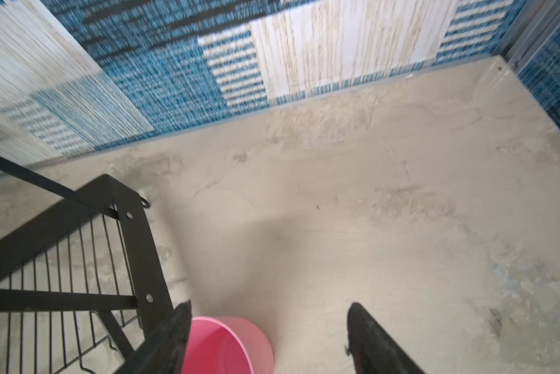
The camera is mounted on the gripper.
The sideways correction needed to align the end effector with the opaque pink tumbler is 43 mm left.
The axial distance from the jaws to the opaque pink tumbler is 68 mm.
